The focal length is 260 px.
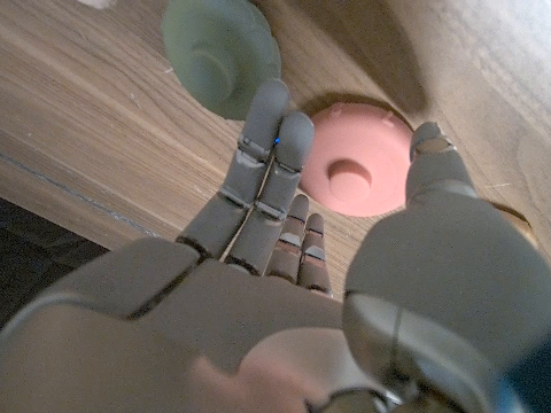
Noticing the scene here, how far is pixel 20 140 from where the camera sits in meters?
0.342

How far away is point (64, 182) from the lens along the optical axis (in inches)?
15.73

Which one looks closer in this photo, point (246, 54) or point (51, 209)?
point (246, 54)

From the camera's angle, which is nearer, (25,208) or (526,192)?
(526,192)

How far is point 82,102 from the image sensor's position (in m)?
0.241

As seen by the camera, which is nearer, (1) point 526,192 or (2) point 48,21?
(1) point 526,192

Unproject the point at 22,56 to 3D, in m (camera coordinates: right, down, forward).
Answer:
(-0.191, -0.105, 0.224)

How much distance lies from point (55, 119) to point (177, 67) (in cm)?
20.3

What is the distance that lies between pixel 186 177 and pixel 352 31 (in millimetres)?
202

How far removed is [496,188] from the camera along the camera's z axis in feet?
0.485

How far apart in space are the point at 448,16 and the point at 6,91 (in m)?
0.359

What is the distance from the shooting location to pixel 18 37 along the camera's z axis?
20.8 centimetres

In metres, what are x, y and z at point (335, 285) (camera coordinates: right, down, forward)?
(0.085, 0.101, 0.344)

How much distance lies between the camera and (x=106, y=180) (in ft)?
1.133

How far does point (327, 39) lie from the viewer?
126mm

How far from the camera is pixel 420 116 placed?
13.4cm

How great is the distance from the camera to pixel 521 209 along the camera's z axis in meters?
0.151

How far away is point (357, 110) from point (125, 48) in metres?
0.152

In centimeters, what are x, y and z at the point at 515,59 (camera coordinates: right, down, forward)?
(10.4, -5.9, 10.1)

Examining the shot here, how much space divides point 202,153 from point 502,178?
220 mm

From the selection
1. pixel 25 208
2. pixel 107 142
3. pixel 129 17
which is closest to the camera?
pixel 129 17

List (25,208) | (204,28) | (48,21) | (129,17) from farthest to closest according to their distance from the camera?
1. (25,208)
2. (48,21)
3. (129,17)
4. (204,28)

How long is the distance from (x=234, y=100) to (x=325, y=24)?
58 millimetres
